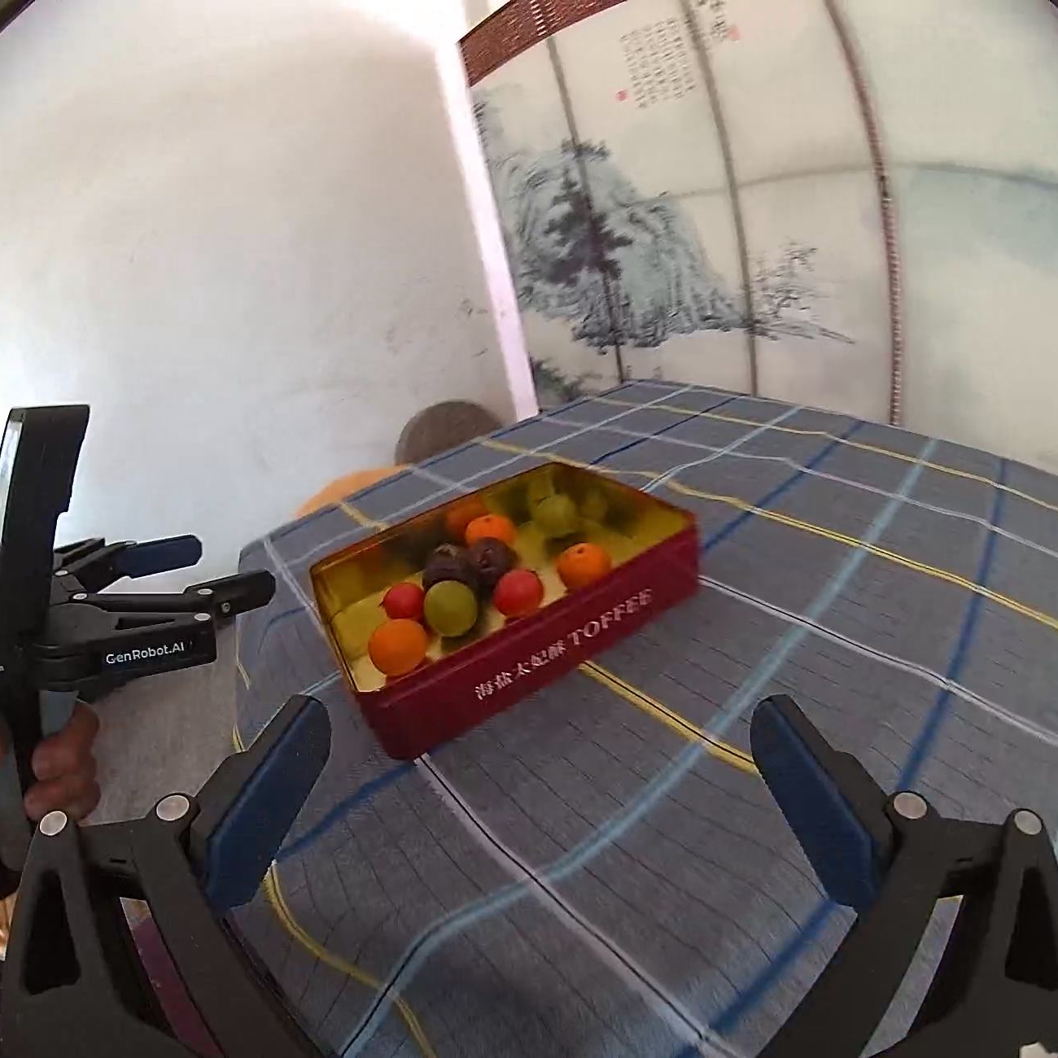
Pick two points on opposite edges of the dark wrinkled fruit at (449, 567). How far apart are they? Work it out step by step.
Real size ~ 3.6 cm
Endpoints: (425, 567), (476, 567)
Apparent size = 476 - 425 = 51 px
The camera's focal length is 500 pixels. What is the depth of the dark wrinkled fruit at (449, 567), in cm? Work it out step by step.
Distance from the camera = focal length * real size / apparent size = 500 * 3.6 / 51 = 35.3 cm
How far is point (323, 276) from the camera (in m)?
1.414
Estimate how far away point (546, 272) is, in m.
1.570
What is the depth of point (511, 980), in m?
0.135
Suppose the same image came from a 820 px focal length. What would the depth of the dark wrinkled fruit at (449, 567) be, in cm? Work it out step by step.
Distance from the camera = focal length * real size / apparent size = 820 * 3.6 / 51 = 57.9 cm
